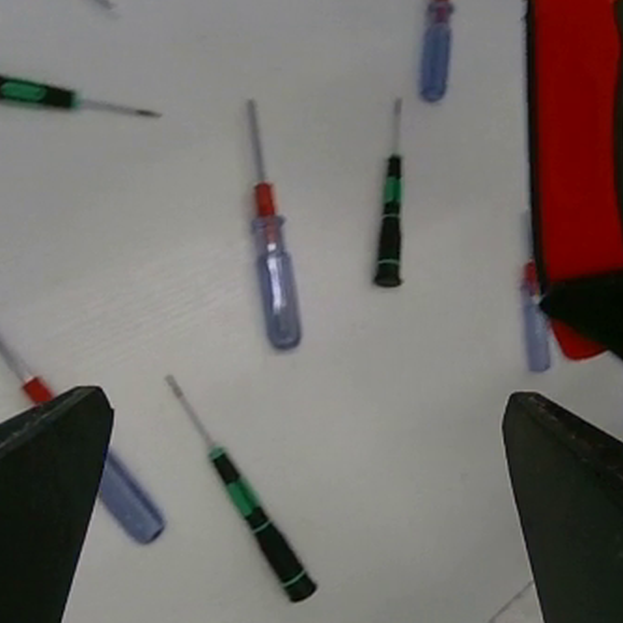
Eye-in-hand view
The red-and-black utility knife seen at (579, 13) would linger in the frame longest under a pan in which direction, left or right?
right
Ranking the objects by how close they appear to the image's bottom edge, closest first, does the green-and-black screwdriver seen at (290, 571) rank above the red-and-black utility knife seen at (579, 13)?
yes
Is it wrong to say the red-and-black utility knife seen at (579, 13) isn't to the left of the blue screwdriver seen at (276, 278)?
no
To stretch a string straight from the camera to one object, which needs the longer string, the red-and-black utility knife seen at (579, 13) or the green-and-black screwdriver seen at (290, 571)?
the green-and-black screwdriver
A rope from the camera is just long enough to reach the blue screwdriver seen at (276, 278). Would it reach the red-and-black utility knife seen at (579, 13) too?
yes
